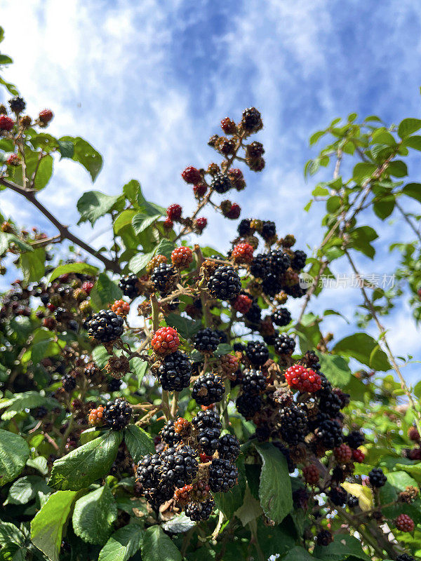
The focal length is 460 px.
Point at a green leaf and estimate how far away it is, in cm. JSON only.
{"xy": [274, 483], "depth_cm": 24.3}
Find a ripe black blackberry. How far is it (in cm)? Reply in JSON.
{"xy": [179, 465], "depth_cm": 21.0}
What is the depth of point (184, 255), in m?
0.28
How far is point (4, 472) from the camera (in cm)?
25.2
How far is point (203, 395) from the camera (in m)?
0.24
